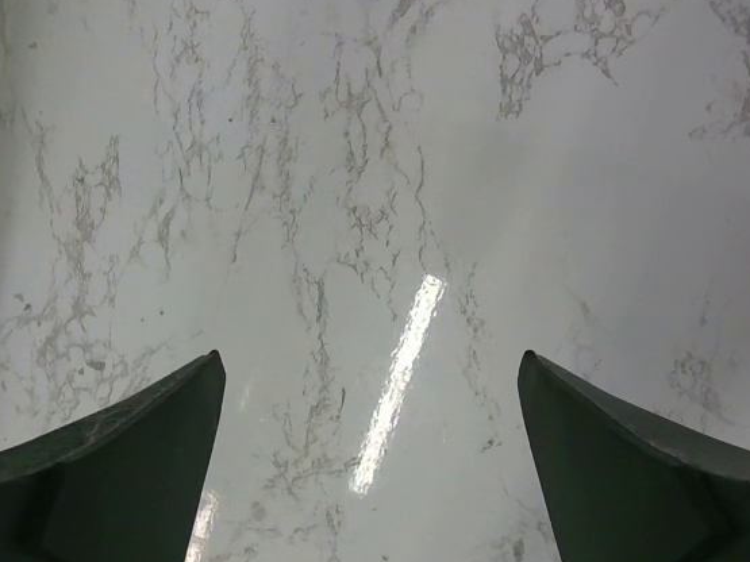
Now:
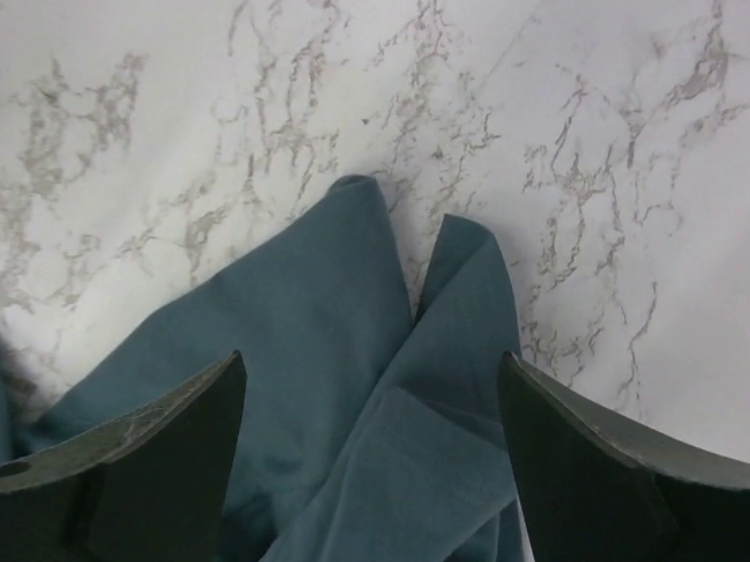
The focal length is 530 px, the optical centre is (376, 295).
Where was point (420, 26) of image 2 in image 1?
[245, 47]
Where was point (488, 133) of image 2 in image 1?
[296, 94]
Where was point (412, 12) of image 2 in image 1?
[239, 42]
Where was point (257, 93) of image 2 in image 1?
[174, 130]
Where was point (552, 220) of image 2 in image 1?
[346, 133]
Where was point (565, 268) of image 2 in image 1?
[362, 161]
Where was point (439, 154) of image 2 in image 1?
[273, 120]
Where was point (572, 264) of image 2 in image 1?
[365, 156]
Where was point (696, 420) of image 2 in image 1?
[475, 234]
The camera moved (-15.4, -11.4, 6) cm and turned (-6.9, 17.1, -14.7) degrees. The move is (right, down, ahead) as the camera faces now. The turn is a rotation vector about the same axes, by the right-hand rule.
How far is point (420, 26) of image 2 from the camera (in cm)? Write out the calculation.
Match in image 1: (245, 47)
Lens distortion: small
Without the rotation = (245, 47) rotated by (6.9, -17.1, 14.7) degrees = (136, -124)
Shift in x = 136 − 420 = -284 px
Pixels from centre = 136 − 376 = -240 px
Depth = (focal length × move right − pixels from centre × move ahead) ÷ shift = (530 × (-15.4) − (-240) × 6) ÷ (-284) = (-8162 − (-1440)) ÷ (-284) = -6722 ÷ (-284) = 23.7 cm
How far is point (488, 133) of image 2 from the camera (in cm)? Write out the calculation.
Match in image 1: (296, 94)
Lens distortion: small
Without the rotation = (296, 94) rotated by (6.9, -17.1, 14.7) degrees = (186, -41)
Shift in x = 186 − 488 = -302 px
Pixels from centre = 186 − 376 = -190 px
Depth = (focal length × move right − pixels from centre × move ahead) ÷ shift = (530 × (-15.4) − (-190) × 6) ÷ (-302) = (-8162 − (-1140)) ÷ (-302) = -7022 ÷ (-302) = 23.3 cm
